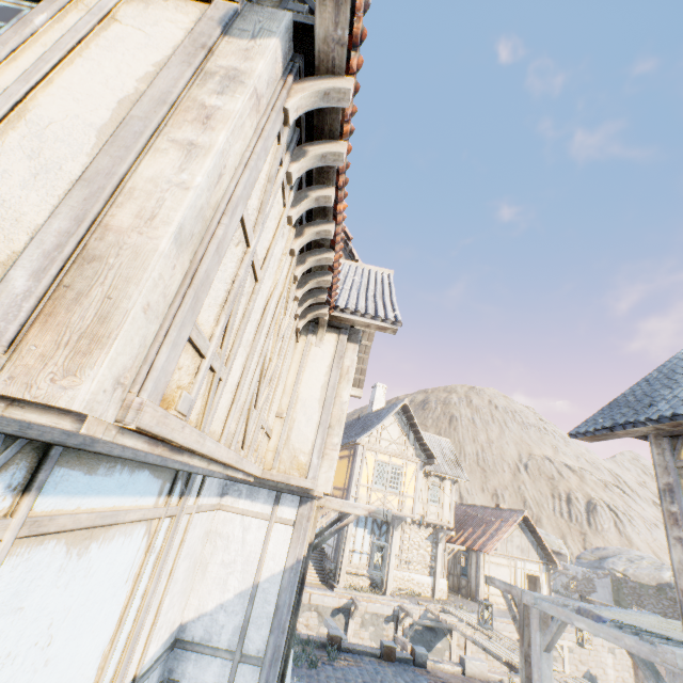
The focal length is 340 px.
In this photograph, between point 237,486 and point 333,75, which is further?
point 237,486

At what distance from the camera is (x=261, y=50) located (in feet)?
7.44

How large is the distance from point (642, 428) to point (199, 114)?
6.90 meters

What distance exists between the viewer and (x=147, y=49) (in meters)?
2.16

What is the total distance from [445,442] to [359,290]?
22149 mm

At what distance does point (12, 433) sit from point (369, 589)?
2090 centimetres

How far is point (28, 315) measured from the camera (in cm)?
134

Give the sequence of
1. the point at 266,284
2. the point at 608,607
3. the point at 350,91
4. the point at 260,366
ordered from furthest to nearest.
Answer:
the point at 608,607
the point at 260,366
the point at 266,284
the point at 350,91

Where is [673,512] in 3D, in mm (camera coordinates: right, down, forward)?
(4829, 2488, 4961)

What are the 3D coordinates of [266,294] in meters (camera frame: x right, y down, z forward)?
(-0.75, -0.47, 3.39)

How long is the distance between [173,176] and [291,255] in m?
2.36

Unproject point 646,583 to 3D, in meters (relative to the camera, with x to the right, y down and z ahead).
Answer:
(29.69, 23.56, 33.28)

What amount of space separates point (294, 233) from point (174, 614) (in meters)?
5.28

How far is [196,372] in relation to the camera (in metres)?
2.11

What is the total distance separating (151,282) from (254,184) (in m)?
1.15

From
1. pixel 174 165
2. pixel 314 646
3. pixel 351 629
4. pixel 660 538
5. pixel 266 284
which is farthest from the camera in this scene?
pixel 660 538

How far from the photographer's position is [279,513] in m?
5.71

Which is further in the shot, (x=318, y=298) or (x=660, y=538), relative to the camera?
(x=660, y=538)

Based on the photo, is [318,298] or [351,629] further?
[351,629]

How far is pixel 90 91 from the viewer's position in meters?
1.95

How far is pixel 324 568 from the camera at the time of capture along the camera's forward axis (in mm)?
18703

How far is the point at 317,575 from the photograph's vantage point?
18.2m

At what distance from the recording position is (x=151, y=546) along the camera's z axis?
3.35m
